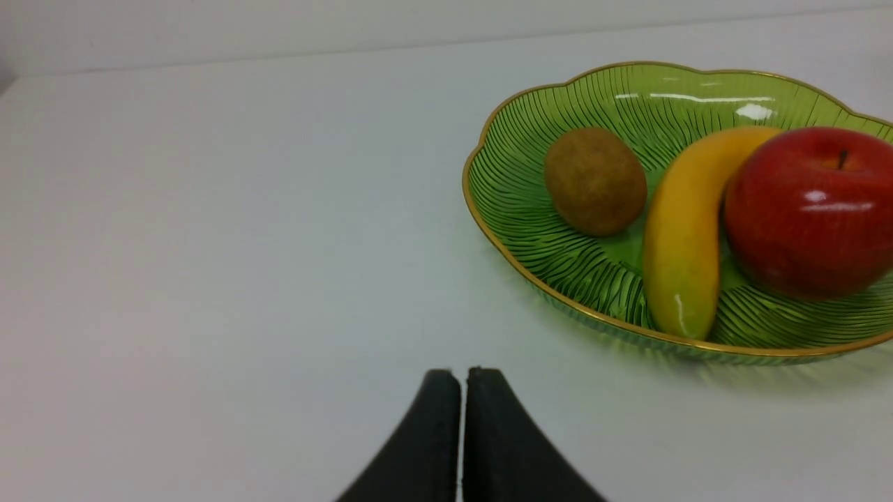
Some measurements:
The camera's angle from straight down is 49°.
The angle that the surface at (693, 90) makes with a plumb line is 37°.
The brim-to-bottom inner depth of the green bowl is 4.4 cm.
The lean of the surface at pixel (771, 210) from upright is 29°.
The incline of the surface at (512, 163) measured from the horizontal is 51°.
